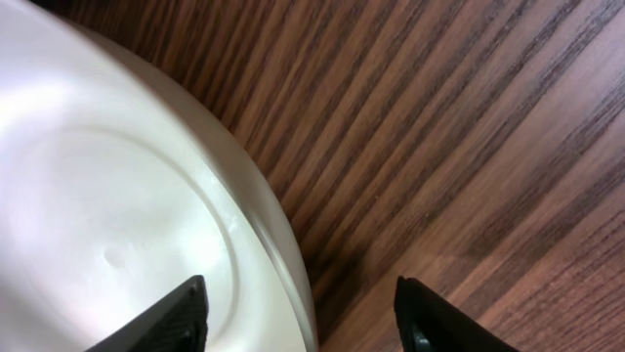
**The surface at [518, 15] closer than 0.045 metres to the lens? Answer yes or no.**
No

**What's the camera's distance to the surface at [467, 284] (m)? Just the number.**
0.109

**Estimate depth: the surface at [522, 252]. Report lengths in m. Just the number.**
0.102

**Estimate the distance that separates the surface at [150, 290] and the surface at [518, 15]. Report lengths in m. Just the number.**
0.164

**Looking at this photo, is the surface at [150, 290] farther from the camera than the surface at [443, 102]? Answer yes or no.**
Yes

